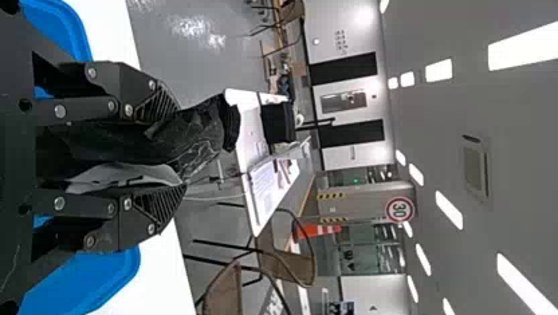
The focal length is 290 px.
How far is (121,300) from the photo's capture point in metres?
0.437

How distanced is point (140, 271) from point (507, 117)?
11.424 feet

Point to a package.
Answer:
(201, 132)

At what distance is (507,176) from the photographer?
2.981 m

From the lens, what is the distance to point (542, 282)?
267.5cm

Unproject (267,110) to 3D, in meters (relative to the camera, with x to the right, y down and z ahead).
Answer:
(-0.057, -0.235, 1.454)

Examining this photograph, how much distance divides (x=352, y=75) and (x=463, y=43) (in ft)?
15.975

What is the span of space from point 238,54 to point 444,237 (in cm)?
482.5

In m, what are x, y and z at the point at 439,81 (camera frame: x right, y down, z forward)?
(2.509, -1.200, 4.510)

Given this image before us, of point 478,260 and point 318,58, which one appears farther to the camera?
point 318,58

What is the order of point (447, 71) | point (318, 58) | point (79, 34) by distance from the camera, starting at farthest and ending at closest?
point (318, 58), point (447, 71), point (79, 34)

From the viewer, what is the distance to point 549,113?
229.0cm

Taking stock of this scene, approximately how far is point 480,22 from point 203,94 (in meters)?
3.037

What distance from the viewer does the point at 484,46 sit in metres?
3.080

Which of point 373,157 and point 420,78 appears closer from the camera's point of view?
point 420,78

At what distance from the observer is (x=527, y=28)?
2403mm

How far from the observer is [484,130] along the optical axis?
3.324 meters

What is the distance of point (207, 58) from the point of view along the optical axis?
275.0cm
